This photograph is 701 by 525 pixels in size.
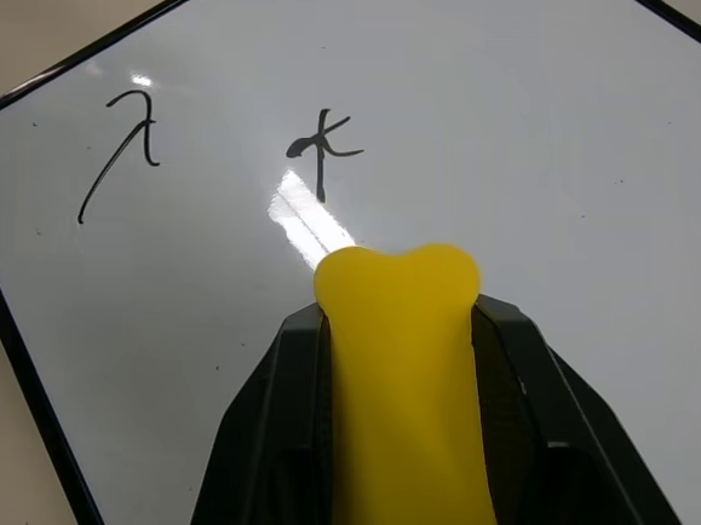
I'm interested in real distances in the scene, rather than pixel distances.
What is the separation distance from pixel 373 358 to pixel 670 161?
0.096 meters

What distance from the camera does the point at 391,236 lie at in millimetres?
121

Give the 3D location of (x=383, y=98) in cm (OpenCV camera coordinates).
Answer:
(0.9, -4.7, 13.8)

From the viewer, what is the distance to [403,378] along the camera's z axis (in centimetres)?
8.8

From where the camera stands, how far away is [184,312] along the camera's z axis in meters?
0.118

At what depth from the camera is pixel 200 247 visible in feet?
0.409

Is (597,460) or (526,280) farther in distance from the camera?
(526,280)

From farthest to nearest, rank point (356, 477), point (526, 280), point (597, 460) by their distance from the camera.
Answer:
point (526, 280) > point (356, 477) > point (597, 460)

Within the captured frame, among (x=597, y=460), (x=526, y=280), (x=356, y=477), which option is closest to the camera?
(x=597, y=460)

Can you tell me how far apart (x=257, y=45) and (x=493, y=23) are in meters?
0.072

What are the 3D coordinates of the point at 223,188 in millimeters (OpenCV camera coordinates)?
(-35, -20, 131)

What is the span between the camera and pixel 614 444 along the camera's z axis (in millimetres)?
61

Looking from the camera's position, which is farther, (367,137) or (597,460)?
(367,137)

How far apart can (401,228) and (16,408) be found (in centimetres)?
10.5

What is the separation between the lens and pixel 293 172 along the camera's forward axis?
0.131 m

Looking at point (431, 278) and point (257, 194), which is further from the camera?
point (257, 194)

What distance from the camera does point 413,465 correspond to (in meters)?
0.083

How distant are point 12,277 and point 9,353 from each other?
21mm

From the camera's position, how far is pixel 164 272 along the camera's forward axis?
0.123 m

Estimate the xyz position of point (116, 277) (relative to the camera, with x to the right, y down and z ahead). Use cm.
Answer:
(-6.1, 0.4, 12.3)

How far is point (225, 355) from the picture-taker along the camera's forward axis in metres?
0.113

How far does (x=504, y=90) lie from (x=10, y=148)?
147 millimetres

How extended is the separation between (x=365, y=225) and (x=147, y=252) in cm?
5.8
